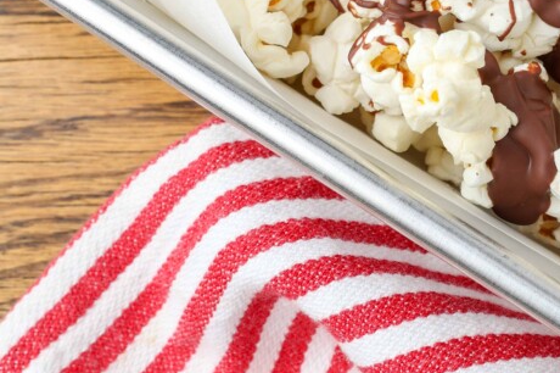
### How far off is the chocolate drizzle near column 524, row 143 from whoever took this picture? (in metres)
0.460 m

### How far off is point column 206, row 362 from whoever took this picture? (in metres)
0.525 m

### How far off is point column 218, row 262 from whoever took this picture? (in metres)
0.511 m

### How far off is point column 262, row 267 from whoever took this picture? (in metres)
0.505 m

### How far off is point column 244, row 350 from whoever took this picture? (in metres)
0.523 m

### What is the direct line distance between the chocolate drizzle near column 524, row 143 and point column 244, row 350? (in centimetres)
11.3 cm

